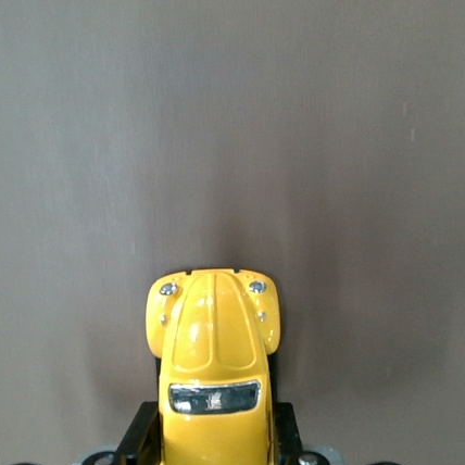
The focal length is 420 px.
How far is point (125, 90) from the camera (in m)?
0.148
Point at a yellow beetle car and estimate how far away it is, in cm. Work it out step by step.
Location: (213, 319)
Endpoints: (159, 394), (271, 394)
Apparent size = 271 - 159 = 112 px
Actual size ≈ 3.6 cm
Depth = focal length × actual size / apparent size = 420 × 3.6 / 112 = 13.5 cm
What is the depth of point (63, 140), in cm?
14.9
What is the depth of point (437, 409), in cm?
17.5
